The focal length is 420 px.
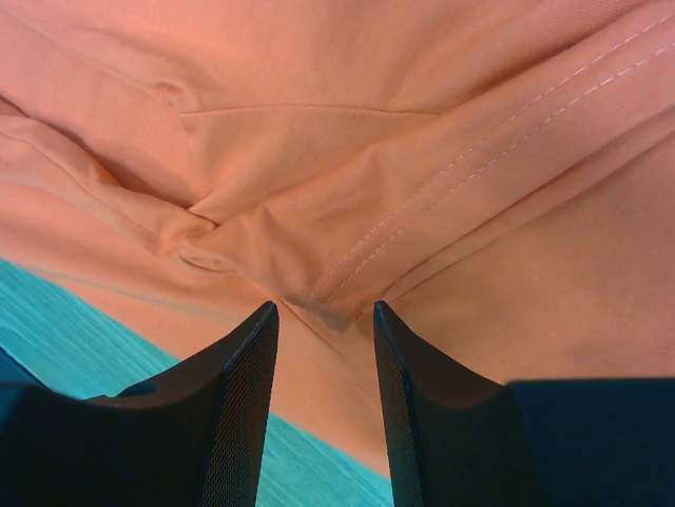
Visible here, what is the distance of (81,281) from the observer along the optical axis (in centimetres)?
21.6

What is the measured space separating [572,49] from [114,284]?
0.691 ft

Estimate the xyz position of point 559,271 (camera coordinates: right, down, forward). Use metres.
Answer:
(0.077, 0.006, 0.145)

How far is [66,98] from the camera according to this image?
7.07 inches

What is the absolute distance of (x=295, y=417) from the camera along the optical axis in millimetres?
203

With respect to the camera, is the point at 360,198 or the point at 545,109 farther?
the point at 360,198

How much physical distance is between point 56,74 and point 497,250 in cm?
19.5

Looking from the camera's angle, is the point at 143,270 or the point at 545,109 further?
the point at 143,270

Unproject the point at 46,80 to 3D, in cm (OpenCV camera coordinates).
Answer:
(-12.9, -7.6, 17.9)

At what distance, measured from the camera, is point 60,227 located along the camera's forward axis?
21.7cm

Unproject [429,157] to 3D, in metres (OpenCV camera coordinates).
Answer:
(0.029, -0.031, 0.133)

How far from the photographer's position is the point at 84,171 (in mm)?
179

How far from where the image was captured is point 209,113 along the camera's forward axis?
156mm

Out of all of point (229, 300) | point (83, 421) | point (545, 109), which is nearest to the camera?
point (83, 421)

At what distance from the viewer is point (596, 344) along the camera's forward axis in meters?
0.148

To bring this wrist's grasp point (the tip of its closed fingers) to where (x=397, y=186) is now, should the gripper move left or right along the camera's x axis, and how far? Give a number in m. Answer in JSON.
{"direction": "right", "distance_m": 0.025}

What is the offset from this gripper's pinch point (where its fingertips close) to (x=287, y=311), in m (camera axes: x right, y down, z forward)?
(-0.016, 0.004, 0.025)

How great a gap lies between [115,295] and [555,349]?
0.679 ft

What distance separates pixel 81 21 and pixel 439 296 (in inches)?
6.92

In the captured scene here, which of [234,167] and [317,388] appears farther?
[317,388]

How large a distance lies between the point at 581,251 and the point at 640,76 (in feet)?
0.184

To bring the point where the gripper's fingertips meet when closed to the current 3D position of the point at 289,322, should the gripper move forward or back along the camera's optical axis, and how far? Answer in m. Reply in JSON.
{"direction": "forward", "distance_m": 0.029}

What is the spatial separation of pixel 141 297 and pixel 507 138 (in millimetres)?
176

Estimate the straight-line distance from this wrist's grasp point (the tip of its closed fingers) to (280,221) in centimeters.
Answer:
3.8

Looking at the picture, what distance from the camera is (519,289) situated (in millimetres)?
151

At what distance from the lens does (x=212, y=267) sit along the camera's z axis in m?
0.174

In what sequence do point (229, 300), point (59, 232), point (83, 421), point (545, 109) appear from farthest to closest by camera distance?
point (59, 232)
point (229, 300)
point (545, 109)
point (83, 421)
